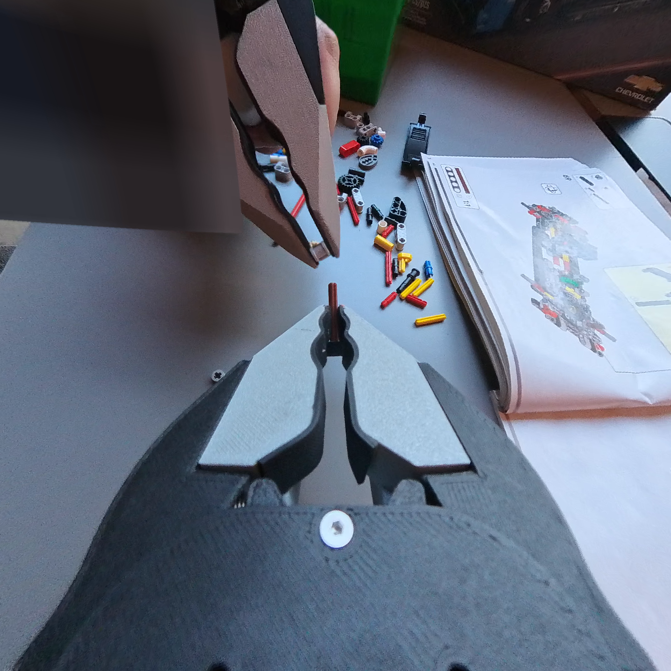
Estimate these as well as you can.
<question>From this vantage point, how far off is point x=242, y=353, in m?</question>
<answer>0.185 metres</answer>
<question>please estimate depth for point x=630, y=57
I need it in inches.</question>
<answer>14.0 inches</answer>
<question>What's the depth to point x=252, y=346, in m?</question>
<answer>0.187 metres</answer>
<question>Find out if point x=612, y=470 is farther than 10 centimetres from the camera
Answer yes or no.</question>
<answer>Yes</answer>
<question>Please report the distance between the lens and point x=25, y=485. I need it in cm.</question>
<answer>14.3 centimetres</answer>
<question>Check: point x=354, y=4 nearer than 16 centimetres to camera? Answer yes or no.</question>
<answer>No</answer>
